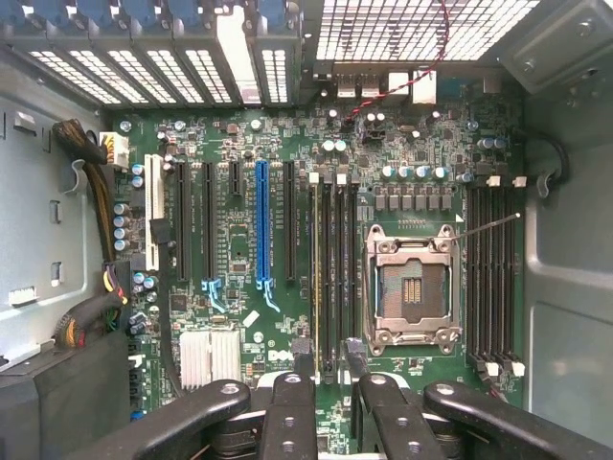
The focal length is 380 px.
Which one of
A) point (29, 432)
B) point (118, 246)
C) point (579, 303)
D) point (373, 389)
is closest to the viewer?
point (373, 389)

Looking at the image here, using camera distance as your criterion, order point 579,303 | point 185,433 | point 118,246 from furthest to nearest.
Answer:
1. point 118,246
2. point 579,303
3. point 185,433

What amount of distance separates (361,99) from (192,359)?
23.8 centimetres

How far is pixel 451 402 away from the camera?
0.094m

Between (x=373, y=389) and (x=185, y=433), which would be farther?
(x=373, y=389)

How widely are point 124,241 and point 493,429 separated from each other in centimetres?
27.5

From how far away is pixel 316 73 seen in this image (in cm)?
26.8

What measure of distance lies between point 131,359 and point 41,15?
0.228 m

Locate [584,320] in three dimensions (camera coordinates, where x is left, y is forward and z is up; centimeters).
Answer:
(-18.2, 24.3, -5.6)

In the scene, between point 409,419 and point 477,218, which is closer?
point 409,419

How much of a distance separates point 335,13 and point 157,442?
21.0cm

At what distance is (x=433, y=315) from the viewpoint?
29.7 centimetres

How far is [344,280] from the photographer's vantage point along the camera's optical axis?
29.6 cm

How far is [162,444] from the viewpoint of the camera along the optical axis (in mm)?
77

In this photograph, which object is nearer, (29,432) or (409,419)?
(409,419)

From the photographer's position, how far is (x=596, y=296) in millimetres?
234

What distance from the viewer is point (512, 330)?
0.980 feet

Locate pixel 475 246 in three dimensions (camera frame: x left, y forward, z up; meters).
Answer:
(-0.134, 0.297, -0.009)

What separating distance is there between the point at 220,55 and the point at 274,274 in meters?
0.160

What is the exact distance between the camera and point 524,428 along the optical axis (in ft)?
0.271

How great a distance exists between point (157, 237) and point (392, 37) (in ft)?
0.673

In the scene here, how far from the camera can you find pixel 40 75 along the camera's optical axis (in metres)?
0.216

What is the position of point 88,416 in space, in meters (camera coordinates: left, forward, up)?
(0.127, 0.218, -0.106)
